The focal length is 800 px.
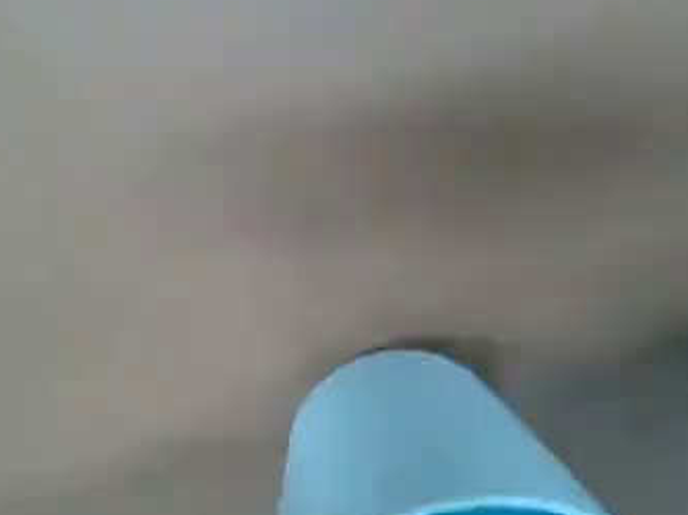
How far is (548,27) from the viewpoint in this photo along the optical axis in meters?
0.186

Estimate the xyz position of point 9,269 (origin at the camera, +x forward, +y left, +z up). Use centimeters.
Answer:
(21.7, 9.2, -0.4)

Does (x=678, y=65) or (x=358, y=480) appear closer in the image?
(x=358, y=480)

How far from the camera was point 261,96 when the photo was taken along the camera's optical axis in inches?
7.72

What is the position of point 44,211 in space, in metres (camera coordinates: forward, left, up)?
(0.210, 0.079, 0.012)

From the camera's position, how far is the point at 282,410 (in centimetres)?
22.5

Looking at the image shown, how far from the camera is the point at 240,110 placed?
19.8 cm

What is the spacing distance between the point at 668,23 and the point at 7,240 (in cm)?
17.2

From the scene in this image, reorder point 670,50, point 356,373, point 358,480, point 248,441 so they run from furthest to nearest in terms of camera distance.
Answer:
point 248,441 > point 356,373 > point 670,50 > point 358,480

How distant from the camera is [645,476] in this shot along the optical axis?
0.223 meters

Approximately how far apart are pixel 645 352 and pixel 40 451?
0.177 m

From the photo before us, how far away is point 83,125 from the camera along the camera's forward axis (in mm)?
202

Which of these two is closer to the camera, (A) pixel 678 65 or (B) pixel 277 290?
(A) pixel 678 65

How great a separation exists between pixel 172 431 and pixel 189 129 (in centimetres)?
8.9

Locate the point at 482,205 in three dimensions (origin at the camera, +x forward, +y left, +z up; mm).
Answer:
(201, -34, 12)

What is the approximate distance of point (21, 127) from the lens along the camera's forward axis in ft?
0.667

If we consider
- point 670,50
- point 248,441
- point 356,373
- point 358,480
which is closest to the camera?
point 358,480

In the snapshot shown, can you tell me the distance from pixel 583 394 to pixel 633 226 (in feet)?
0.157

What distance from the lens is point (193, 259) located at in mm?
212

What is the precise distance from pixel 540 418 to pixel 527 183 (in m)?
0.067

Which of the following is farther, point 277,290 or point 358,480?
point 277,290

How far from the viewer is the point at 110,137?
0.202 m

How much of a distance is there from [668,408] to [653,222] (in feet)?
0.175
